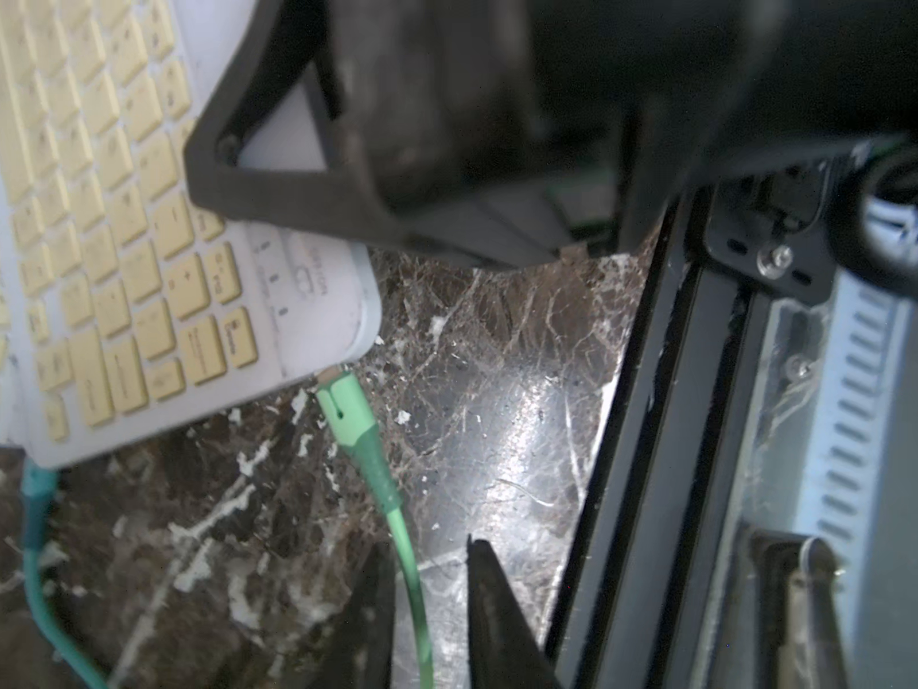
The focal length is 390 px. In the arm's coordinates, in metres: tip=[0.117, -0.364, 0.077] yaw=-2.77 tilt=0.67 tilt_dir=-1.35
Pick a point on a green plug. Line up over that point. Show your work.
Green plug: at (339, 393)
Where the gripper would land: (411, 506)
Error right in the image ≈ -0.022 m
Error up in the image ≈ 0.038 m
Image right, in the arm's axes = (cos(yaw), sin(yaw)) = (cos(-2.77), sin(-2.77)) = (-0.932, -0.363)
Image up, in the arm's axes = (-sin(yaw), cos(yaw)) = (0.363, -0.932)
Move = error right × image right + error up × image up = -0.022 × (-0.932, -0.363) + 0.038 × (0.363, -0.932) = (0.034, -0.027) m
Target = tip + move = (0.117, -0.364) + (0.034, -0.027) = (0.151, -0.391) m
Distance to move = √(0.034² + (-0.027)²) = 0.043 m
Already lined up (within 0.02 m)? 0.043 ≥ 0.02, so no
